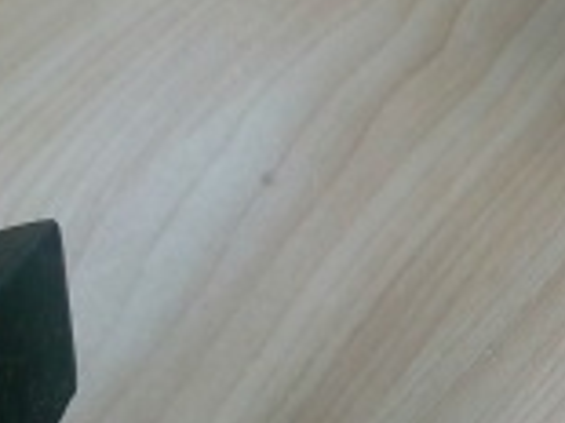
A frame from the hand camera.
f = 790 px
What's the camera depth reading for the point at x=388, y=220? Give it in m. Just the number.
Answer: 0.216
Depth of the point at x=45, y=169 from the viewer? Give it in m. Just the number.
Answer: 0.215
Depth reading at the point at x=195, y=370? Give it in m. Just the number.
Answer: 0.191
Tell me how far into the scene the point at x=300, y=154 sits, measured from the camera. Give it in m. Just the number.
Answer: 0.224
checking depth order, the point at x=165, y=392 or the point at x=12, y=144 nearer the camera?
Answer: point at x=165, y=392
